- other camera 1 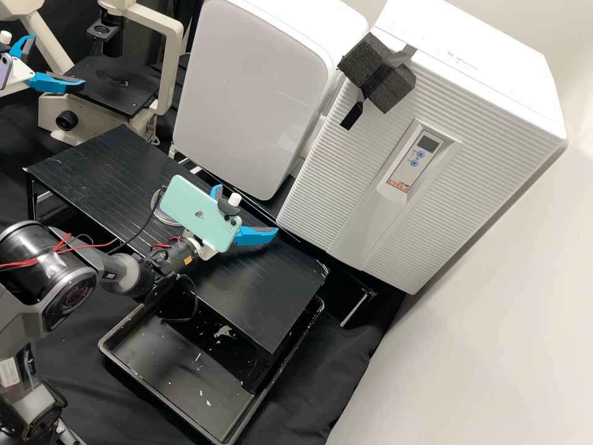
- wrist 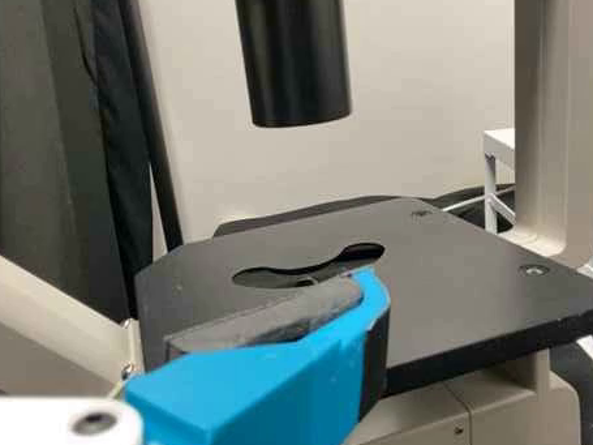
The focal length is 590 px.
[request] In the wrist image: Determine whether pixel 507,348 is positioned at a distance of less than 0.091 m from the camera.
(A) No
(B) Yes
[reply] (A) No
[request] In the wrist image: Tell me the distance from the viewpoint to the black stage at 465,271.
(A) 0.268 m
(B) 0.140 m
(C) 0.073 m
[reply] (A) 0.268 m
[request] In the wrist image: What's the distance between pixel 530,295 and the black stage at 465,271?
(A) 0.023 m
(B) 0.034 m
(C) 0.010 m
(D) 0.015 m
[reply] (B) 0.034 m
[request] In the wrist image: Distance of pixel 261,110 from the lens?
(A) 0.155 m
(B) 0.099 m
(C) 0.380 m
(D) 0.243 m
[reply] (D) 0.243 m
